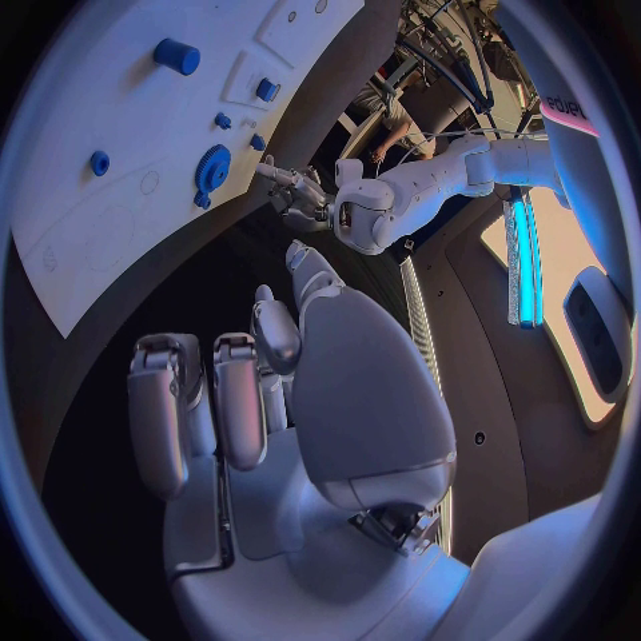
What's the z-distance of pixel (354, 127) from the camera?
1.237 m
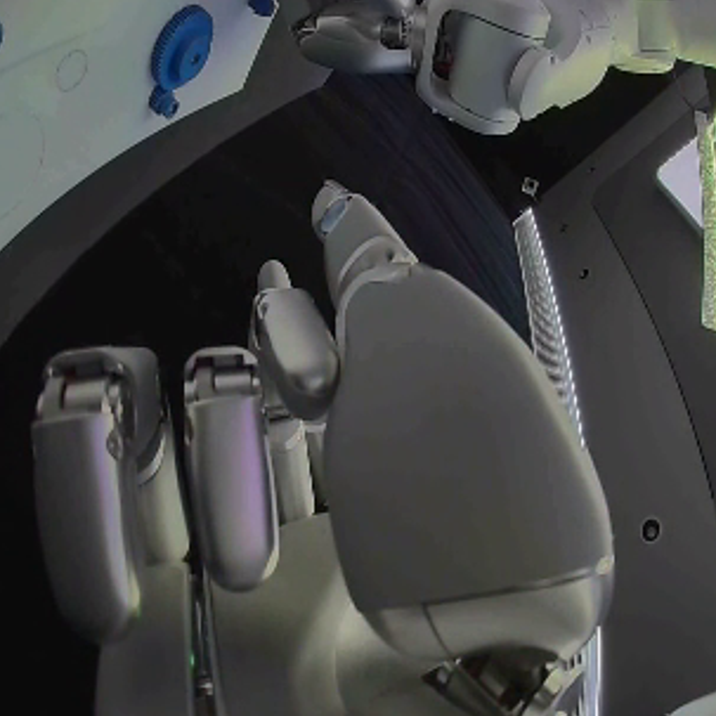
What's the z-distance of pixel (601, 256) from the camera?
1.715 m
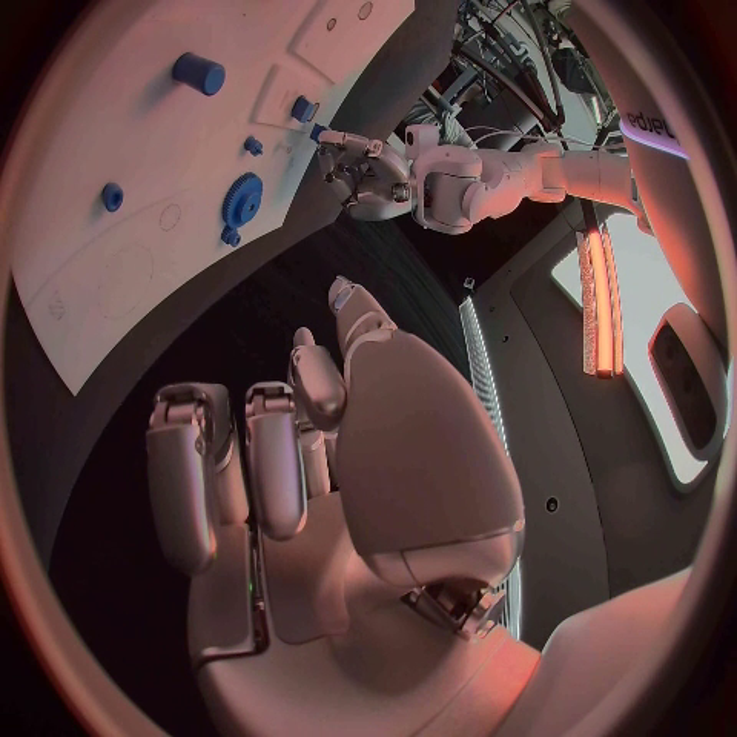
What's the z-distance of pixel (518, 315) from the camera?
1.837 m
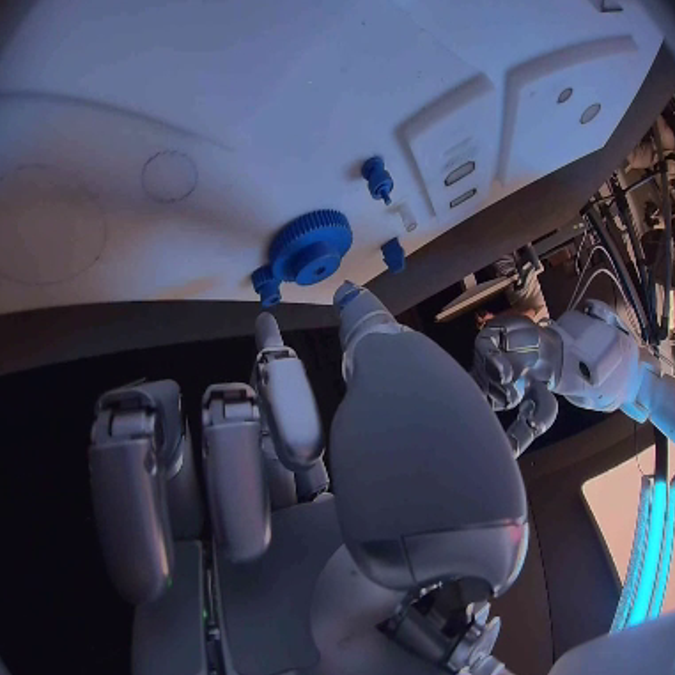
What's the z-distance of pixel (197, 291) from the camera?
0.155 m
